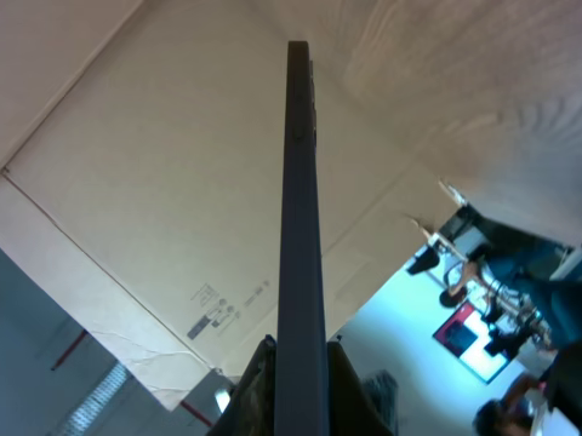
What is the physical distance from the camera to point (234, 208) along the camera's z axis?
0.899 metres

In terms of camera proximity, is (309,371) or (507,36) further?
(507,36)

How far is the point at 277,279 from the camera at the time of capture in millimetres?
920

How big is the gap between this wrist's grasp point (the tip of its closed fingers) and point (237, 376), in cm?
95.4

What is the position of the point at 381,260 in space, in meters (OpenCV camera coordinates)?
(0.213, 0.101, 0.913)

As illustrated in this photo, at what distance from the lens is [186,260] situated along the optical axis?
0.926m

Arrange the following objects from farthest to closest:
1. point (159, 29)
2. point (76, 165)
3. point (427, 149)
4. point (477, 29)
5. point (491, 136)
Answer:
point (76, 165) > point (159, 29) > point (427, 149) > point (491, 136) > point (477, 29)

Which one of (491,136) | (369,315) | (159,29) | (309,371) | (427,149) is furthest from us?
(369,315)

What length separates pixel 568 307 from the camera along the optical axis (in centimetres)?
161.5

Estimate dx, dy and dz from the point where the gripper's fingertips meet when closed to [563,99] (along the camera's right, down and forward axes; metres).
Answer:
(0.198, -0.123, 0.185)

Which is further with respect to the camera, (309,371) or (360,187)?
(360,187)

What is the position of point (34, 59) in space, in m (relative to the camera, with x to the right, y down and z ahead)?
(-0.432, -0.267, 0.683)

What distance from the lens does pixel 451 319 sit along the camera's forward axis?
3.138 metres

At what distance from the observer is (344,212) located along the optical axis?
0.896 meters

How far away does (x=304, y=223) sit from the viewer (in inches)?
3.34

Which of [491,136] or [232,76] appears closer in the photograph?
[491,136]

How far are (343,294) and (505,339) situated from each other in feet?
6.792

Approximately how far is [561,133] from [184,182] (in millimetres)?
743

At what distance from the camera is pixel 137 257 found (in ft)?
3.067

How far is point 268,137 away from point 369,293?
42.9 centimetres

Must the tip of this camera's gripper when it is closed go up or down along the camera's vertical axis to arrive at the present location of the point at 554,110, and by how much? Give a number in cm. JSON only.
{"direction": "up", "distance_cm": 12.0}

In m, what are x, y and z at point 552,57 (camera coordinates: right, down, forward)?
(0.175, -0.108, 0.252)

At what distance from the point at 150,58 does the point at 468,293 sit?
3.179m

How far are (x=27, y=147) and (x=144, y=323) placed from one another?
1.570 feet

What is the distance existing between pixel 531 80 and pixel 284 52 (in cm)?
63.4

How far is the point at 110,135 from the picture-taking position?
88.9 centimetres

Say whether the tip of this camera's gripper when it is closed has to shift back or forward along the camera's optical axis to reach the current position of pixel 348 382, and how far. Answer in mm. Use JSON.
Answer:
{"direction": "back", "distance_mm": 24}
